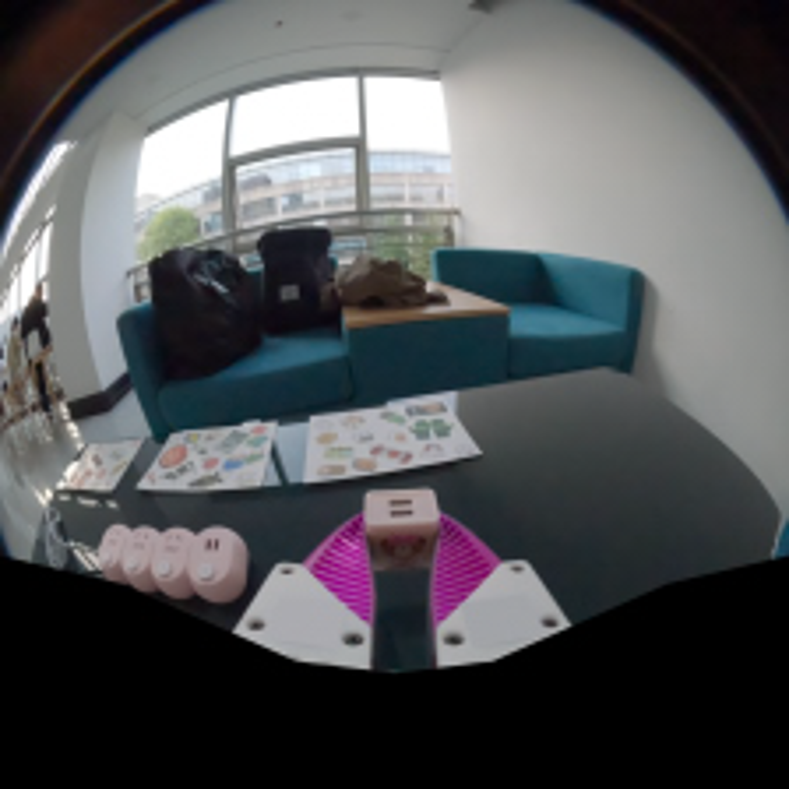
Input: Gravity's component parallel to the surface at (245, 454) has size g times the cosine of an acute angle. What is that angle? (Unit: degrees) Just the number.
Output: 90
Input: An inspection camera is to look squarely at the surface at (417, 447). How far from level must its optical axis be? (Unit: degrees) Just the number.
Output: 89
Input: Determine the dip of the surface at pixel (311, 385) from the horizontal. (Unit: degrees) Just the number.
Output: 87
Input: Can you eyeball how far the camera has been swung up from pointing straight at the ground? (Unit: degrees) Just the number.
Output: 63
